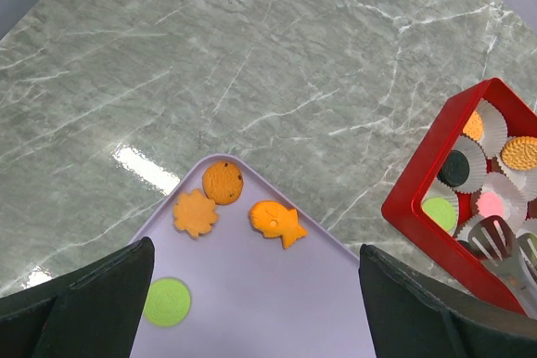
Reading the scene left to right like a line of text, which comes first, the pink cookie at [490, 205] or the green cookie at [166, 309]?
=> the green cookie
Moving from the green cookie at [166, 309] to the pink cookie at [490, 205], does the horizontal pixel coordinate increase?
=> yes
